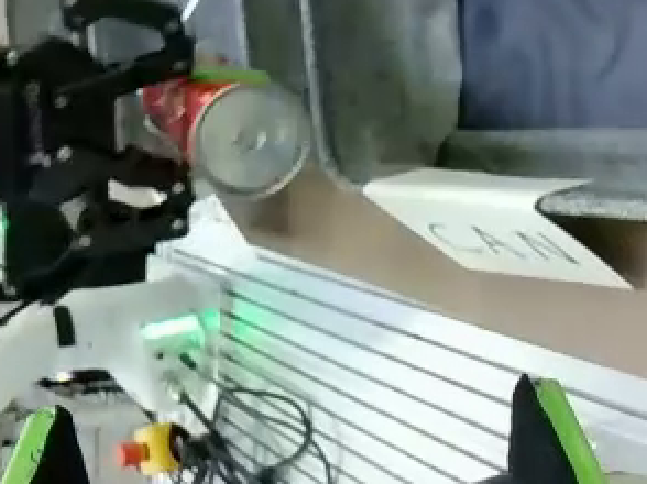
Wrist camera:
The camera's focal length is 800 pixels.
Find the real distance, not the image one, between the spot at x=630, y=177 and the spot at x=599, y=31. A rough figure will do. around 84 mm
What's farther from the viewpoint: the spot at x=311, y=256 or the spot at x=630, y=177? the spot at x=311, y=256
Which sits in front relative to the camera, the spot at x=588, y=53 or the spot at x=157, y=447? the spot at x=588, y=53
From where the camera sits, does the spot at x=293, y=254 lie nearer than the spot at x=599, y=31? no
